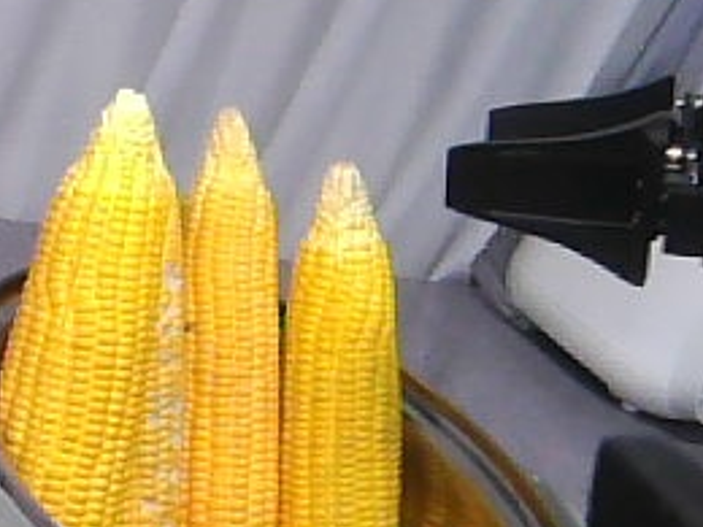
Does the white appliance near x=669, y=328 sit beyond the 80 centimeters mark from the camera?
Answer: yes
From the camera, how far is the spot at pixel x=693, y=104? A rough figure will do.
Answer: About 46 centimeters.
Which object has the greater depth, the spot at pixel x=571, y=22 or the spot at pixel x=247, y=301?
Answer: That would be the spot at pixel x=571, y=22.
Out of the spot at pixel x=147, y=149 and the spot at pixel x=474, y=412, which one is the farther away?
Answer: It would be the spot at pixel x=474, y=412.
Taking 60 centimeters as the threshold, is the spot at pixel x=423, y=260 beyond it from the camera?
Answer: yes
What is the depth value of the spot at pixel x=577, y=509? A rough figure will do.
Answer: Roughly 86 centimeters from the viewpoint.
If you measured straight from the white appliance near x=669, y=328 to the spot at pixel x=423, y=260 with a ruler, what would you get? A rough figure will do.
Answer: Estimated: 20 centimeters.
